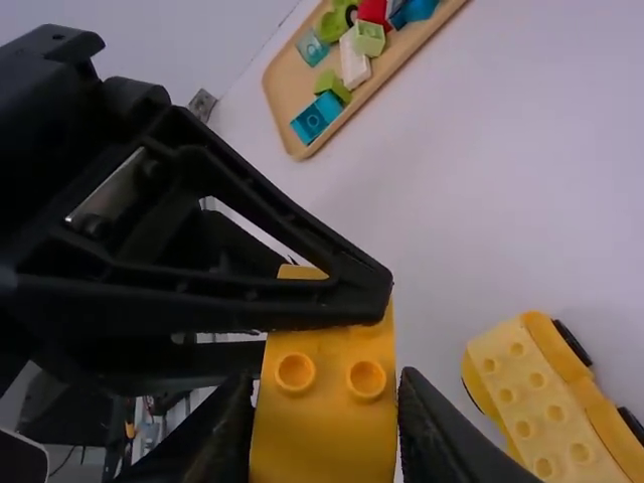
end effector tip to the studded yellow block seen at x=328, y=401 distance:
0.5 inches
